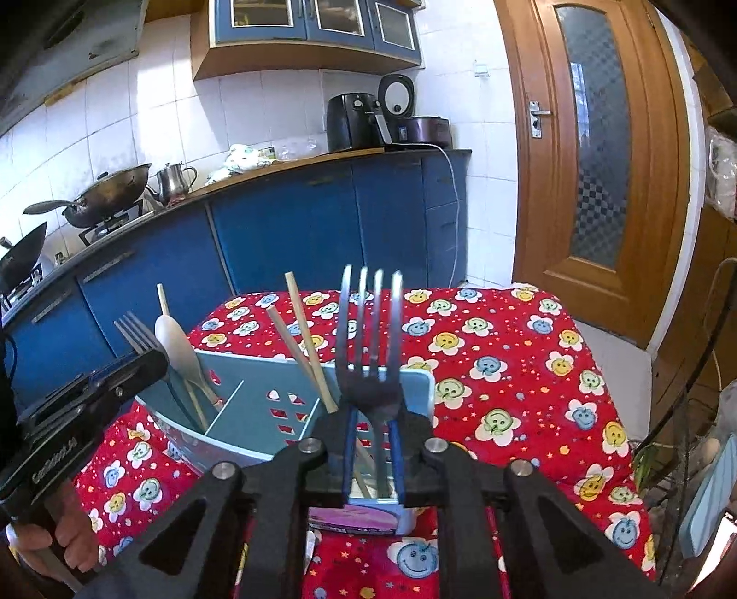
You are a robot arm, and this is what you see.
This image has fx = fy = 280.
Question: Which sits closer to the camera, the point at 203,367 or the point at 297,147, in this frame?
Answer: the point at 203,367

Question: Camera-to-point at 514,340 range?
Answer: 11.8in

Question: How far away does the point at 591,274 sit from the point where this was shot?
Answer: 39.9in

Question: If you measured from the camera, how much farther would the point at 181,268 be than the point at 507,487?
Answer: 20.1in

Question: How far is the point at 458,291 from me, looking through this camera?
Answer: 15.7in

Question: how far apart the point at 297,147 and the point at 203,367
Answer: 50.3in

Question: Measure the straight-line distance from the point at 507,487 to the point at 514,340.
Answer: 11.0in

